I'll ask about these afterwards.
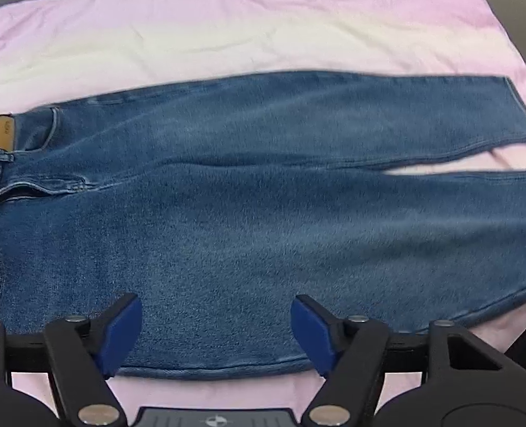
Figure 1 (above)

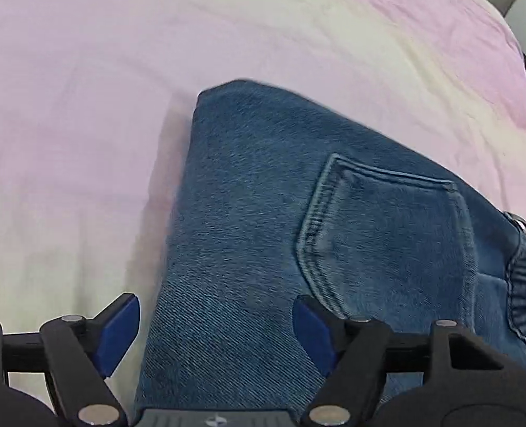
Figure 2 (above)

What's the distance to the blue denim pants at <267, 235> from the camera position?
~16.1 centimetres.
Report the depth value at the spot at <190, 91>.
~24.8 centimetres.
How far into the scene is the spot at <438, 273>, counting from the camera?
~19.4 centimetres.
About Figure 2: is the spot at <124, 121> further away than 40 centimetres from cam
No.
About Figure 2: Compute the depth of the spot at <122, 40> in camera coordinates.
~24.2 centimetres.
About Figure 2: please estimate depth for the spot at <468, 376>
~6.7 centimetres.
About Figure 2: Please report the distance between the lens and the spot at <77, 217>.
~17.0 centimetres.
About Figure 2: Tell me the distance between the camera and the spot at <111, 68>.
~22.4 centimetres.
